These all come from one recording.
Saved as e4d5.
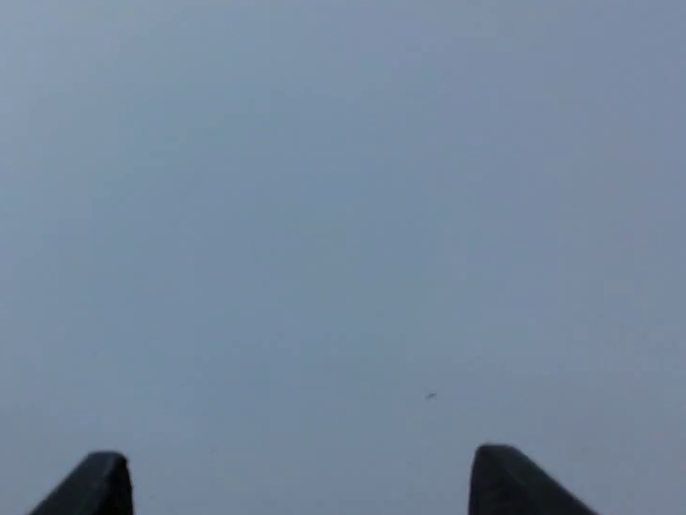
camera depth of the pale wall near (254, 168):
0.515 meters
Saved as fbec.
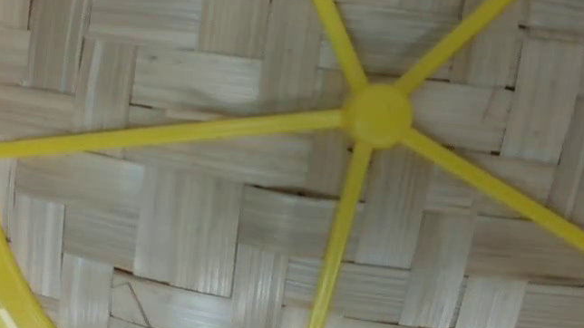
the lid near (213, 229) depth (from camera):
0.197 meters
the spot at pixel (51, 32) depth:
0.194 meters
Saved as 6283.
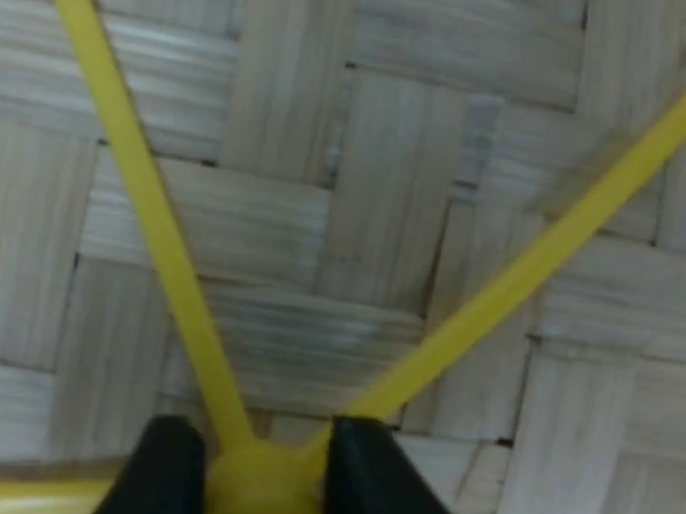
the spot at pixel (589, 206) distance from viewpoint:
0.134 meters
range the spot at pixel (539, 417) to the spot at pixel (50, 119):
0.072 meters
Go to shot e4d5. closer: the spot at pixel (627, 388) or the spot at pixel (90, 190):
The spot at pixel (627, 388)
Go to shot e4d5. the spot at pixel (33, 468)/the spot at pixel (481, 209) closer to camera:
The spot at pixel (481, 209)
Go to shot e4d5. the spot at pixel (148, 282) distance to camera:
0.588 meters
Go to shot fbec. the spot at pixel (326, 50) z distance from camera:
0.193 meters
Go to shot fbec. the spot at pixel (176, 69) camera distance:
0.194 meters
